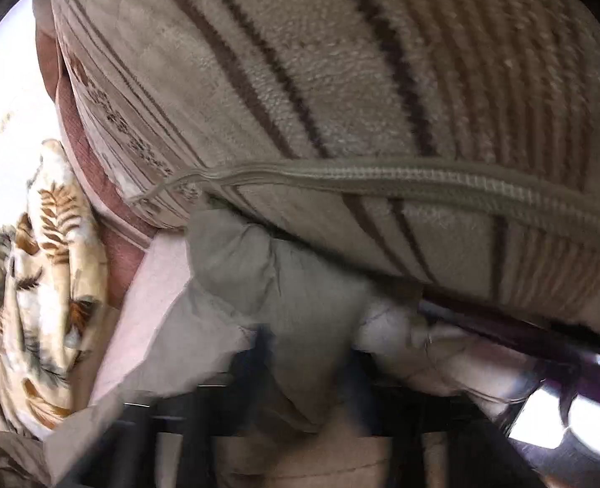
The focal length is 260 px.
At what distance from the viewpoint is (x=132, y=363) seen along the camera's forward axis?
0.236m

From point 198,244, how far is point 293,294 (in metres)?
0.062

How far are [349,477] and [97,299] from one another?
0.378 metres

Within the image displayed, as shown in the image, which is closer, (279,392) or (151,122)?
(279,392)

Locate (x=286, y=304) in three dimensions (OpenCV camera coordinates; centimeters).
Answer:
(-0.6, 2.5, 10.6)

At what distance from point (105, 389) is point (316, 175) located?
0.417 metres

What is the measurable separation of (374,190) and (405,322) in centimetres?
6.5

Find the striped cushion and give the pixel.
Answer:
(346, 93)

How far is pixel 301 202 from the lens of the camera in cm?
9.1

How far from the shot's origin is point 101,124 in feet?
0.582

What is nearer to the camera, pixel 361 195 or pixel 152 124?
pixel 361 195

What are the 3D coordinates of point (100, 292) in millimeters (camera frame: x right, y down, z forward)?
(-294, 64, 288)

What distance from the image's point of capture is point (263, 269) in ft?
0.375

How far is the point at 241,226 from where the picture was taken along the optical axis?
12.8cm

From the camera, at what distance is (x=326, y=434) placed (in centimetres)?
10.1

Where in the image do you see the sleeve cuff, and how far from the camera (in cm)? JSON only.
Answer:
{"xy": [287, 293], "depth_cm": 10.7}

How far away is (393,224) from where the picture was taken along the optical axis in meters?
0.069

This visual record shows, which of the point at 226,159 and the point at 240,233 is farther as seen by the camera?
the point at 240,233

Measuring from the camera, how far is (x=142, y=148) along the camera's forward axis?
0.539 feet
